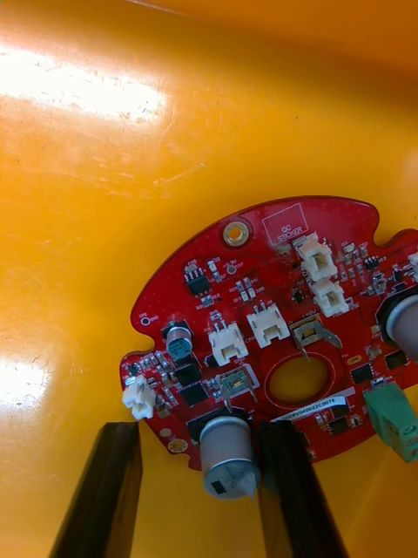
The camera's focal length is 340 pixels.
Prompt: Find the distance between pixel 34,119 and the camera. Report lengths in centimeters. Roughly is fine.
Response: 9 centimeters

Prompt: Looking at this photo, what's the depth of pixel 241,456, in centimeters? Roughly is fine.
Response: 9 centimeters

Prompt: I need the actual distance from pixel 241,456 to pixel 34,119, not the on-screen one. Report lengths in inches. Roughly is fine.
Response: 4 inches

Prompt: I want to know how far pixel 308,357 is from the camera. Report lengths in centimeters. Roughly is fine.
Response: 10 centimeters

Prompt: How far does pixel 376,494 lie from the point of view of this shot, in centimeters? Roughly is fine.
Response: 12 centimeters

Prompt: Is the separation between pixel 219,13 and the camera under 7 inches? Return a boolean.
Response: true

